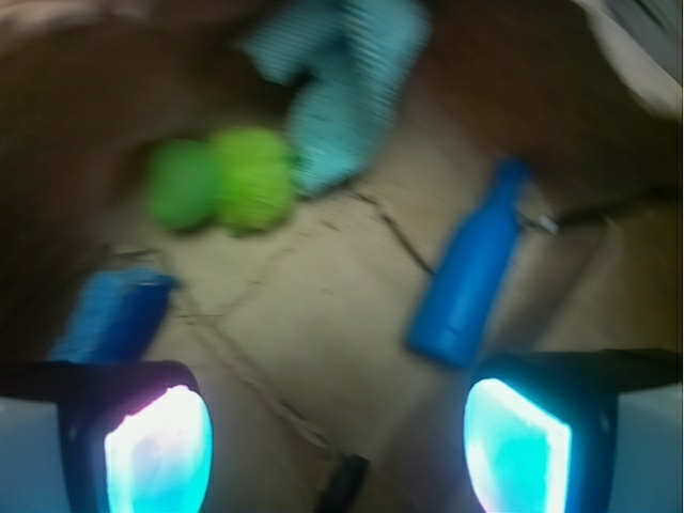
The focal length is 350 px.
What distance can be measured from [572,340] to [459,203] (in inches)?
3.80

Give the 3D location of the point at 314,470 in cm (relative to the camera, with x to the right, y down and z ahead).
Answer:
(-0.5, 9.8, 16.1)

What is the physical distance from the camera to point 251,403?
16.6 cm

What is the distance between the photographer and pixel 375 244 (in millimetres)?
191

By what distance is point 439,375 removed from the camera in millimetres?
176

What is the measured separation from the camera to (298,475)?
160 millimetres

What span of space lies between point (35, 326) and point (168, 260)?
0.234 feet

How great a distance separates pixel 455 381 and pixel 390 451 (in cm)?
4.7

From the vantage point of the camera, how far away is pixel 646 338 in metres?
0.187

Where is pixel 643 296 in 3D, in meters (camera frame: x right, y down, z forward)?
(0.188, 0.021, 0.192)

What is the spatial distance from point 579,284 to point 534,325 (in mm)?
38

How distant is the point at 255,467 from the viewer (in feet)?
0.522

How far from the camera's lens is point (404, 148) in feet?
0.670

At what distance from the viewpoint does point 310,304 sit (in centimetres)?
18.0

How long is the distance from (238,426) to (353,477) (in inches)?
2.31

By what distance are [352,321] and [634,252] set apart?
17.5cm

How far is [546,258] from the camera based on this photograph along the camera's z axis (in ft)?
0.628

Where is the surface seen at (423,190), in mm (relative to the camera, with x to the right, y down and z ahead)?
(57, -40, 200)
